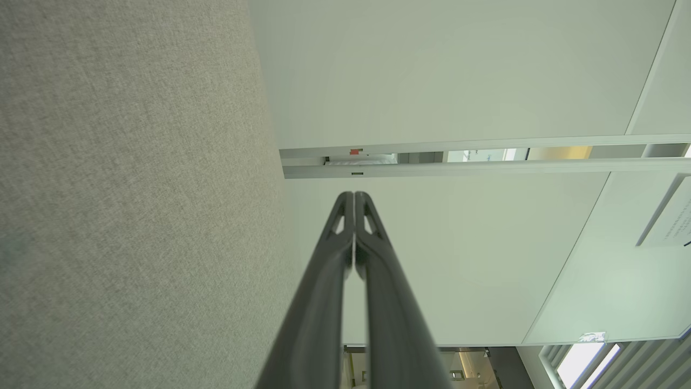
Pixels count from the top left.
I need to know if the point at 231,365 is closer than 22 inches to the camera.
Yes
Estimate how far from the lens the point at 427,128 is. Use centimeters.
Approximately 70.6 centimeters
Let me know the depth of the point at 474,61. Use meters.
Approximately 0.612 meters
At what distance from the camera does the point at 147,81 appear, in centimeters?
Approximately 17.0 centimeters
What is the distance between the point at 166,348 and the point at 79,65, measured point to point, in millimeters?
Approximately 188 millimeters
